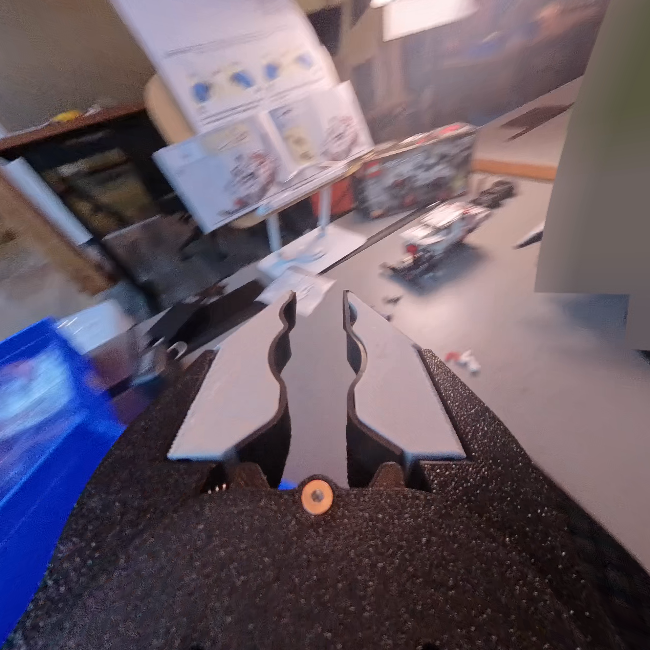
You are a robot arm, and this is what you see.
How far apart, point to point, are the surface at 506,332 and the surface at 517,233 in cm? 27.8cm
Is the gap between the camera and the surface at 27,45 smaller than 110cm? no
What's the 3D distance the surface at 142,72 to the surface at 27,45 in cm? 79.2cm
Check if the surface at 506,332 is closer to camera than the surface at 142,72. yes
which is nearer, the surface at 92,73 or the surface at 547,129 the surface at 547,129
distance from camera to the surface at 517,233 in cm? 54.7cm
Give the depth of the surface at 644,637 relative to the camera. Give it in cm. 18.3cm
